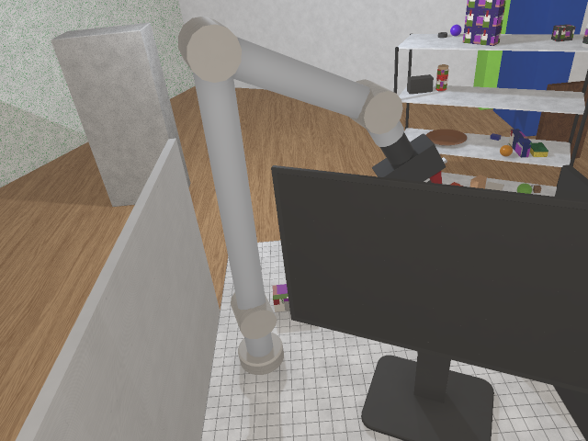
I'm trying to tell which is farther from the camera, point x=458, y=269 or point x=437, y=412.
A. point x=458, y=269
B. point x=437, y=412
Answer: B.
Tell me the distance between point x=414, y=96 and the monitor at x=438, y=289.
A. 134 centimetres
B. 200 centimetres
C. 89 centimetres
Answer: B.
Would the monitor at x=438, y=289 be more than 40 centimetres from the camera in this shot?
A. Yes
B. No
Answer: A.
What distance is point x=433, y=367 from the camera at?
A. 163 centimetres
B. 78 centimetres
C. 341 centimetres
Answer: B.
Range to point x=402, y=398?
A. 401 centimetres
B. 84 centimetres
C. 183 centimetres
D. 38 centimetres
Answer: B.
